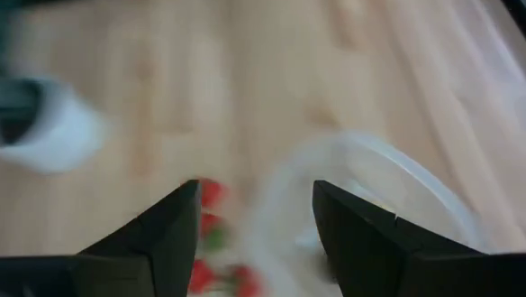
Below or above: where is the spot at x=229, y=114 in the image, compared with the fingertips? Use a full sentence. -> The spot at x=229, y=114 appears above the fingertips in the image.
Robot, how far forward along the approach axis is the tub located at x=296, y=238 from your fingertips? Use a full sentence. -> Counting only the direction the gripper points, the tub located at x=296, y=238 is ahead of the jaw tips by 0.144 metres.
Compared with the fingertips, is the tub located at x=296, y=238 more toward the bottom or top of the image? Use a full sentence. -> The tub located at x=296, y=238 is closer to the bottom edge than the fingertips.
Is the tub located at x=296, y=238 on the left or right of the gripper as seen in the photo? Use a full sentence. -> Horizontally, the tub located at x=296, y=238 is offset from the gripper to the right.
